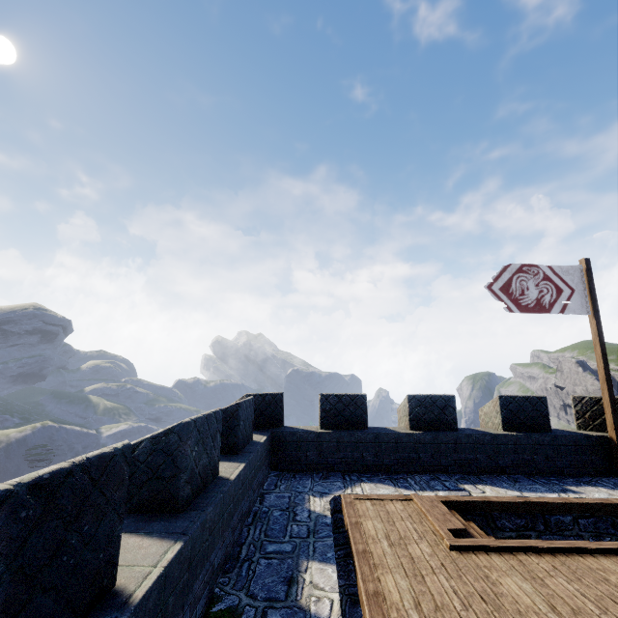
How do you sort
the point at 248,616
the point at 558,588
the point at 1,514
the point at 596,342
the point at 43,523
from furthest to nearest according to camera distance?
1. the point at 596,342
2. the point at 558,588
3. the point at 248,616
4. the point at 43,523
5. the point at 1,514

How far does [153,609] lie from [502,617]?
11.7 ft

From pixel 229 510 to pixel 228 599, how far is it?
0.92 metres

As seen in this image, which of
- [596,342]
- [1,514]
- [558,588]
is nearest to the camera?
[1,514]

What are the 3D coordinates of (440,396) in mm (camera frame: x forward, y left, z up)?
(8766, -3739, -2479)

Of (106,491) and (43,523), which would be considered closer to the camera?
(43,523)

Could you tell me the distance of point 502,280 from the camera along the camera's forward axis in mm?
8531

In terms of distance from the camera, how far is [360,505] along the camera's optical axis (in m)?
6.13

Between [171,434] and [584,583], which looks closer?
[171,434]

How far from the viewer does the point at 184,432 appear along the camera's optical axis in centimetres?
356

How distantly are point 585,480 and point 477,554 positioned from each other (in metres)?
5.56

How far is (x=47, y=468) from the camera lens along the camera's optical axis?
171cm

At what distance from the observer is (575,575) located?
4.04 metres

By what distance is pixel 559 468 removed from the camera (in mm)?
8070

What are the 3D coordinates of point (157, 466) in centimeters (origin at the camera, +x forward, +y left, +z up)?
(349, 171, -178)

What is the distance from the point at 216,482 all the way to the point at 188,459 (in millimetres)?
1087

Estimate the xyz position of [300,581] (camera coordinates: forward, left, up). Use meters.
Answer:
(3.86, 0.10, -3.41)

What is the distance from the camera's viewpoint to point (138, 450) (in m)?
3.53

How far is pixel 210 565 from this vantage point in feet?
11.5

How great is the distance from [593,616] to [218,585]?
420 centimetres

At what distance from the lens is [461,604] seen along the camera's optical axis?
3.50 metres

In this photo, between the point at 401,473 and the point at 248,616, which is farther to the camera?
the point at 401,473

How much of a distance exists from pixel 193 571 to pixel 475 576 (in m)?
3.53
